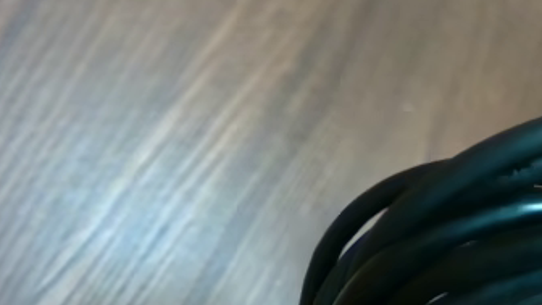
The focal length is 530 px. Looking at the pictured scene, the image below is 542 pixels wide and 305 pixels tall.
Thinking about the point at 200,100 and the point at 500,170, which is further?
the point at 200,100

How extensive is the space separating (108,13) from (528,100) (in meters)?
0.31

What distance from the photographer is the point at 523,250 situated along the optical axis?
6.9 centimetres

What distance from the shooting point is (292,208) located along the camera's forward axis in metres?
0.34

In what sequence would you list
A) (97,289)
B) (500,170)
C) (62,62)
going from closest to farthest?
1. (500,170)
2. (97,289)
3. (62,62)

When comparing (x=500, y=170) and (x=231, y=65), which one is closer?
(x=500, y=170)

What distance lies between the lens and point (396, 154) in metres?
0.36

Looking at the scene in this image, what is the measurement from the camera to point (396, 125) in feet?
1.21

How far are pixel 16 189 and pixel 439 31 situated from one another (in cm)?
30.6

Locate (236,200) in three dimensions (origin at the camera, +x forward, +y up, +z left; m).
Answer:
(0.333, -0.031, 0.021)

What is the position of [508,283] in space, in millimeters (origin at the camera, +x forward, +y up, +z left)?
(70, -18, -34)

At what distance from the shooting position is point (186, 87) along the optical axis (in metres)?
0.35

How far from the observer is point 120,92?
1.111ft

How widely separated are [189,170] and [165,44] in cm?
8.4

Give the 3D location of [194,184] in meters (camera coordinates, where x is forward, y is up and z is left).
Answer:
(0.331, -0.020, 0.046)

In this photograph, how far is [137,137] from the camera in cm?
33.3

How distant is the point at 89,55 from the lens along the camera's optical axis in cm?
34.1

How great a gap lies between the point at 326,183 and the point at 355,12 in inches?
5.18

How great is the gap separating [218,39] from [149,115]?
0.07m

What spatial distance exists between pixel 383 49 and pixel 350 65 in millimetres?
30

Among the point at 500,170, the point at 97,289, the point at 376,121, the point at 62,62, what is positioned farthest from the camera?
the point at 376,121

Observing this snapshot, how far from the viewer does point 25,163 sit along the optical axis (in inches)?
12.47

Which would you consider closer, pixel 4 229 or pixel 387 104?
pixel 4 229
